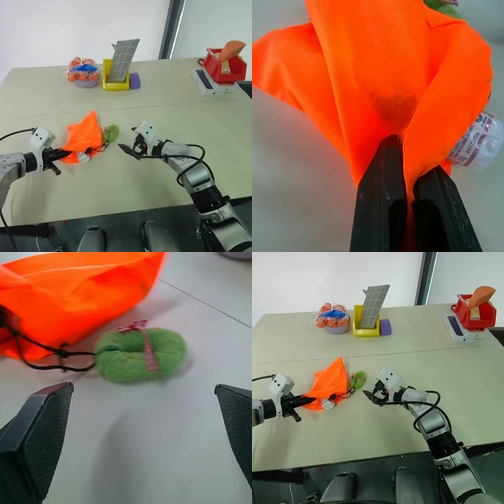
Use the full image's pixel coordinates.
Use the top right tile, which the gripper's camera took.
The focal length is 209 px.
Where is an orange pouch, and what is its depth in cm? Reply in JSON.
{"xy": [385, 68], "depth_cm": 10.9}
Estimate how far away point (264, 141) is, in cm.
12.4
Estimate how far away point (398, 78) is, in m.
0.106
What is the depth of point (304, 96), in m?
0.117
